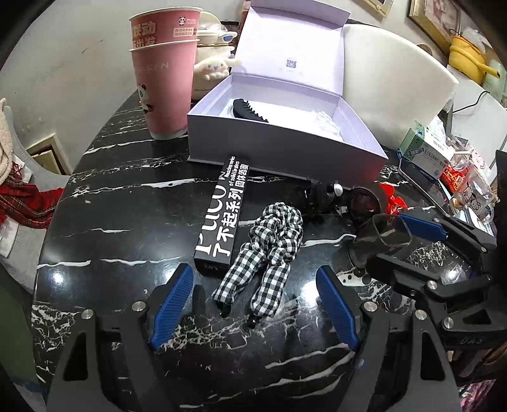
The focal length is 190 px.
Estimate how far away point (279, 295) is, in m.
0.11
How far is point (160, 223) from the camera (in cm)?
15.6
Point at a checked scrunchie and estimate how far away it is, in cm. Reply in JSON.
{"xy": [272, 247], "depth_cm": 13.3}
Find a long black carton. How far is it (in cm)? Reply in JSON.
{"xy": [222, 215], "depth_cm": 14.6}
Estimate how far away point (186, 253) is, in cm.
14.4
